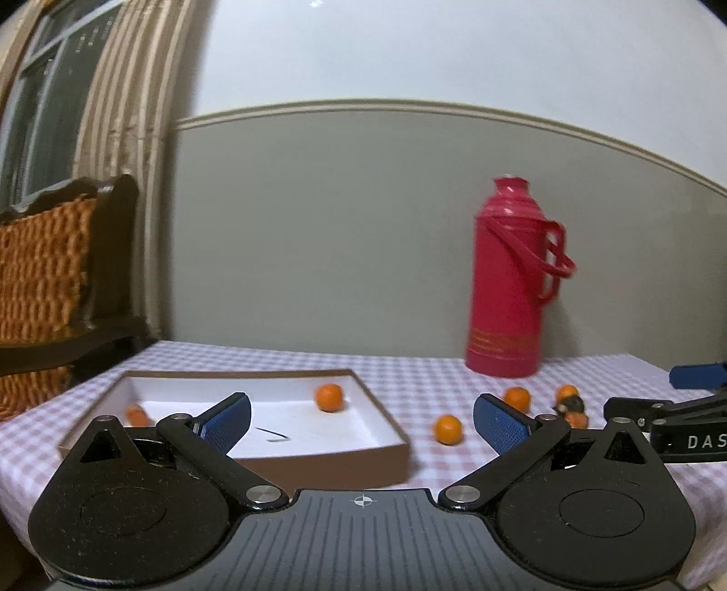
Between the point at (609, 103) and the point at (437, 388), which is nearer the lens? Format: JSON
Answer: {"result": "point at (437, 388)"}
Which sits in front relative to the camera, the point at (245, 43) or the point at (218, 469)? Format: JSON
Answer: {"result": "point at (218, 469)"}
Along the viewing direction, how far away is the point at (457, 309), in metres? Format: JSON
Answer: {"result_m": 0.713}
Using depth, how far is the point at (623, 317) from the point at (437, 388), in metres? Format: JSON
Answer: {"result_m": 0.582}
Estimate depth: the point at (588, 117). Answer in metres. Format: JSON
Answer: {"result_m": 0.634}
